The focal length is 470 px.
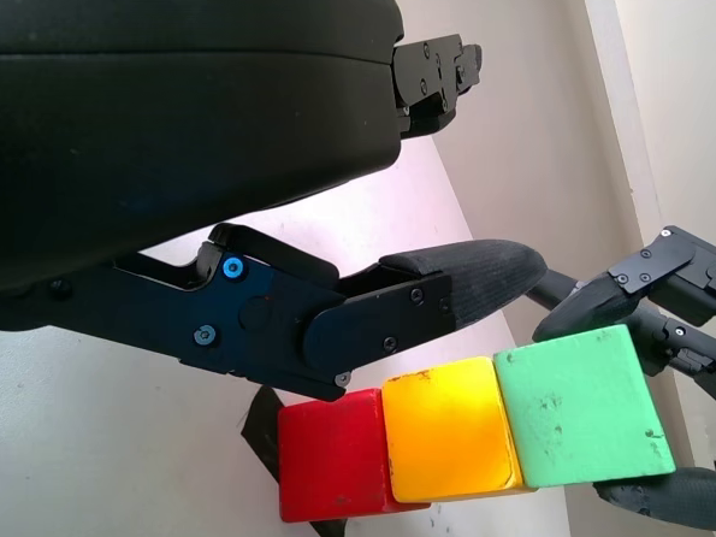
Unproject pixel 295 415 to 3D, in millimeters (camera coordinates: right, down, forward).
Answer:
(-26, 61, 195)

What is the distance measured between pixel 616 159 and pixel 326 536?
620 mm

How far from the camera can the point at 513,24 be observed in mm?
591

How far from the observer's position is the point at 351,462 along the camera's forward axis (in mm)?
176

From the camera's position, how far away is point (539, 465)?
15.4cm

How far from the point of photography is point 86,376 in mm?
139

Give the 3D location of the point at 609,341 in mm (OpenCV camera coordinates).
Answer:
(84, 24, 156)

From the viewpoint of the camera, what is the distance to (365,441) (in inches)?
6.93

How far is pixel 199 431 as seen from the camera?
0.17 m

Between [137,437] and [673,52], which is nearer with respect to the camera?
[137,437]

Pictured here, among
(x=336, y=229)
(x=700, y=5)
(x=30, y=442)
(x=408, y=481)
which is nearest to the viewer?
(x=30, y=442)

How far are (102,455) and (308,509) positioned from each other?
0.263 feet

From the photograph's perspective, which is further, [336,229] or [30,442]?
[336,229]

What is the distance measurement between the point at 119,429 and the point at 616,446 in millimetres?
155

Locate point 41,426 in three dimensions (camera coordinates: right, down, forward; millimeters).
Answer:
(-84, 42, 124)

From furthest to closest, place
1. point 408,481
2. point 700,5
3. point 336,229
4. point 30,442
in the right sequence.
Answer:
1. point 700,5
2. point 336,229
3. point 408,481
4. point 30,442

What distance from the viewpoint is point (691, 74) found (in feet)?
1.93

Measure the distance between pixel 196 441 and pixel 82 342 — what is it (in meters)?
0.05

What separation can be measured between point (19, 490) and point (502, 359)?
146 mm

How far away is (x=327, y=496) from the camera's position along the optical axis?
0.18 m

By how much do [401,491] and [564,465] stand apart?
0.06m

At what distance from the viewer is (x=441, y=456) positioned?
16.4 centimetres

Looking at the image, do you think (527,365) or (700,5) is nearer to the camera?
(527,365)
